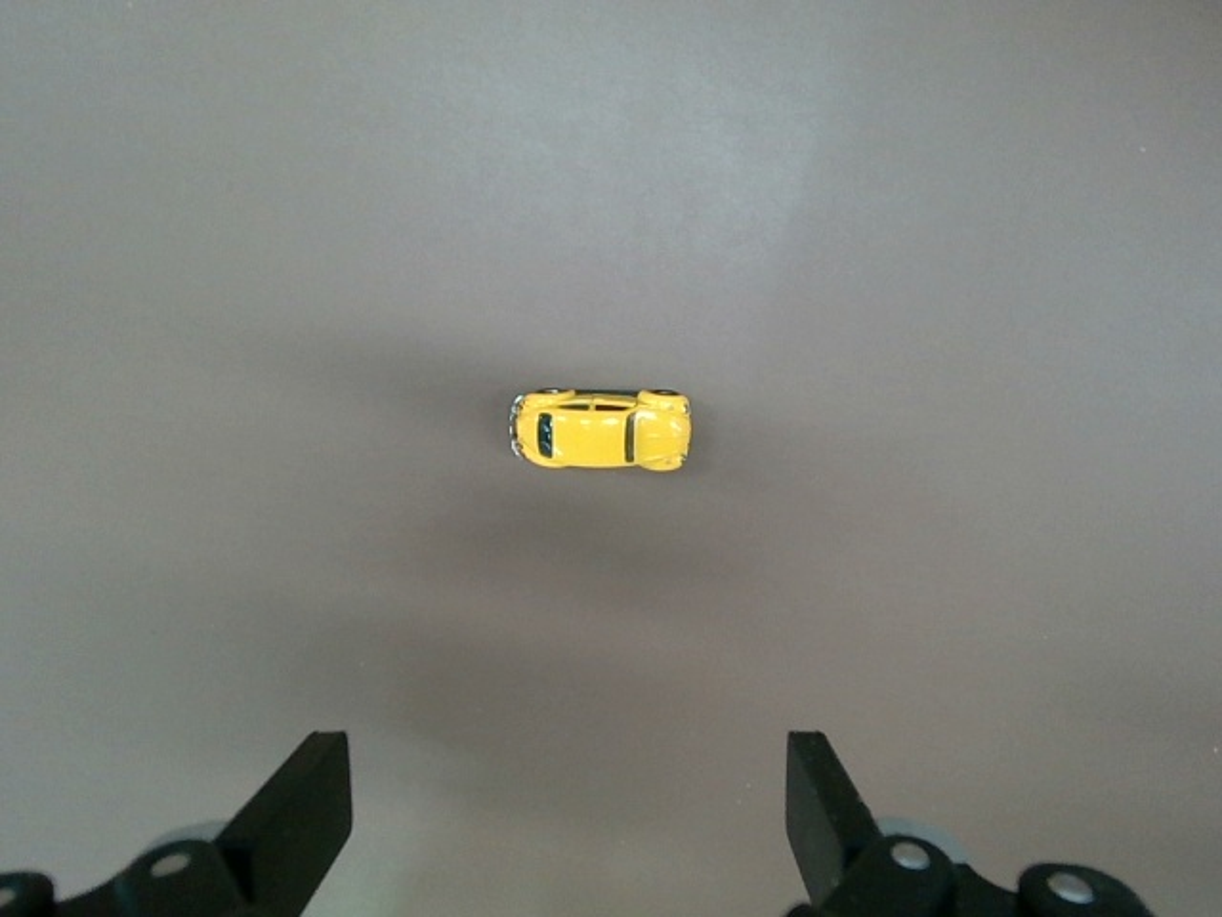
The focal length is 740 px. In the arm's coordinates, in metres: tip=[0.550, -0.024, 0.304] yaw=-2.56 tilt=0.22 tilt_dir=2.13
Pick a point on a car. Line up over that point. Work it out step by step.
Car: pixel (600, 428)
Where the gripper would land: (600, 429)
Gap right in the image ≈ 0.000 m
Gap up in the image ≈ 0.000 m
Image right, in the arm's axes = (cos(yaw), sin(yaw)) = (cos(-2.56), sin(-2.56)) = (-0.836, -0.549)
Image up, in the arm's axes = (-sin(yaw), cos(yaw)) = (0.549, -0.836)
Move = gap right * image right + gap up * image up = 0.000 * (-0.836, -0.549) + 0.000 * (0.549, -0.836) = (0.000, 0.000) m
Target = tip + move = (0.550, -0.024) + (0.000, 0.000) = (0.550, -0.024) m
Length of the move = sqrt(0.000^2 + 0.000^2) = 0.000 m
Lined up before moving (within 0.02 m)? 0.000 < 0.02, so yes
